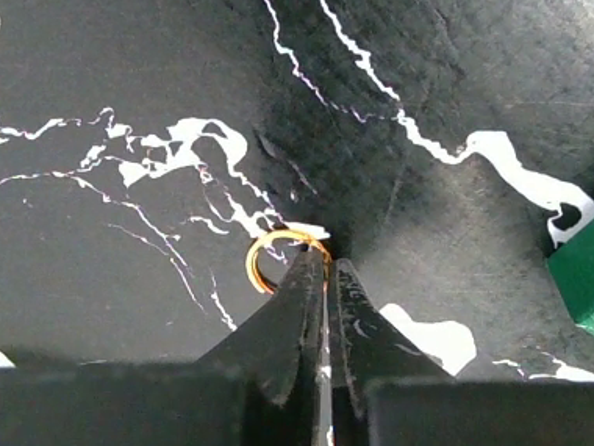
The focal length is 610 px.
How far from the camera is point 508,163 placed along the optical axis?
13.2 centimetres

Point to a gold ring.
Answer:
[252,266]

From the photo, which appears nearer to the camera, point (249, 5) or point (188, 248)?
point (249, 5)

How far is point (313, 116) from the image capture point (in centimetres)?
13.1

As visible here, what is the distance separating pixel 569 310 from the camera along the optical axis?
0.418 feet

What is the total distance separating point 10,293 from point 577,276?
0.142 meters

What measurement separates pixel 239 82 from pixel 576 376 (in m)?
0.119

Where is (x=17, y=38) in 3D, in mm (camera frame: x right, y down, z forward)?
(-58, -39, 129)

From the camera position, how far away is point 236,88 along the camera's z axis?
0.130m

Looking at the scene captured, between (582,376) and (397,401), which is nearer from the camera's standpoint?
(397,401)

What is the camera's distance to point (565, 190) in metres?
0.134

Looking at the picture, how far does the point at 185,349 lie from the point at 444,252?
7.6 cm

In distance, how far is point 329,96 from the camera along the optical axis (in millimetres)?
128

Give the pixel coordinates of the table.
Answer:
[71, 0]

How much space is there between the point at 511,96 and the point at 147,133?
80mm

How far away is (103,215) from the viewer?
151mm

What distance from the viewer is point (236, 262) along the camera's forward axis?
0.505 feet

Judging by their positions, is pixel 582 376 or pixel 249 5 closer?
pixel 249 5

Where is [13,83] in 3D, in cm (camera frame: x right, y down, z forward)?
(-6.1, -3.0, 13.4)
